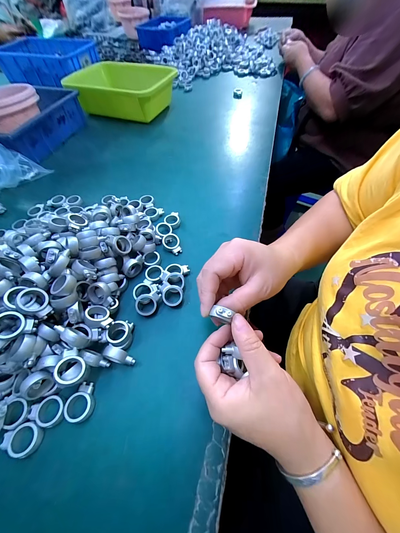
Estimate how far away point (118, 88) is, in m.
0.535
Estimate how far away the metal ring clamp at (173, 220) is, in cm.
35.3
